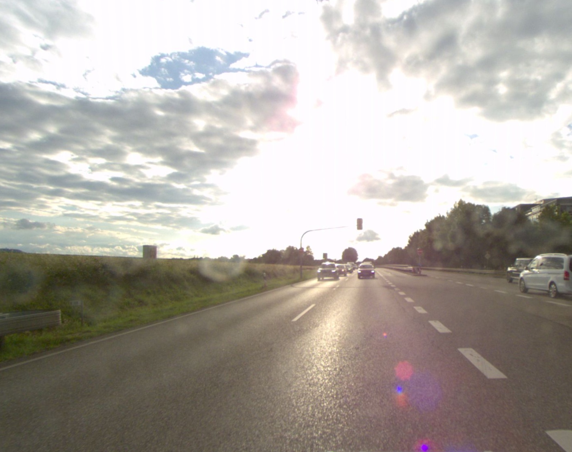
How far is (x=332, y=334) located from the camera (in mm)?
8372

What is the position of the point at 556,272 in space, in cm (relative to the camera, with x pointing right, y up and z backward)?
(1116, -185, -1324)

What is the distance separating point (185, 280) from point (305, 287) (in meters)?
7.24

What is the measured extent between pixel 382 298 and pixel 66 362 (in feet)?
38.2

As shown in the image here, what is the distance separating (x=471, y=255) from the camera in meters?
61.6

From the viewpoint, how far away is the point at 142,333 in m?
10.1

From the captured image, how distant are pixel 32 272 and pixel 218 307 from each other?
5.96 meters

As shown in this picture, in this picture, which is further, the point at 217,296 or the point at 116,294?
the point at 217,296

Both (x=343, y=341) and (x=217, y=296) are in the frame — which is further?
(x=217, y=296)

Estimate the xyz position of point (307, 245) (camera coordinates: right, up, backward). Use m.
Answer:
(2.71, -2.24, -40.97)

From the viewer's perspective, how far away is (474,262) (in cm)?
5864

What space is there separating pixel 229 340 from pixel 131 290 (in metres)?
11.0

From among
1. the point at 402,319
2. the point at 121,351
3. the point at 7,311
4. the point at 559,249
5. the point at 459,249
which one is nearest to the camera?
the point at 121,351

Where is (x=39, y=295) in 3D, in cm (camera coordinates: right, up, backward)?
(-772, -238, -1389)

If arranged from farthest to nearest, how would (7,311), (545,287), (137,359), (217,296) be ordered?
(217,296)
(545,287)
(7,311)
(137,359)

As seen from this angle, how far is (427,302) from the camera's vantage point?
13.6 m

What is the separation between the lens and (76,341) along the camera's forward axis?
9303 millimetres

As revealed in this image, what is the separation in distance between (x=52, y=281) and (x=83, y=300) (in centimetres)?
111

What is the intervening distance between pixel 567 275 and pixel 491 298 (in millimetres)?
3097

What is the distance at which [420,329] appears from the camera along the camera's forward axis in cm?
843

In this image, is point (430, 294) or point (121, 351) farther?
point (430, 294)

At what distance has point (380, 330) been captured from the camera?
8.53 m

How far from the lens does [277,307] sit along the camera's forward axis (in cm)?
1450
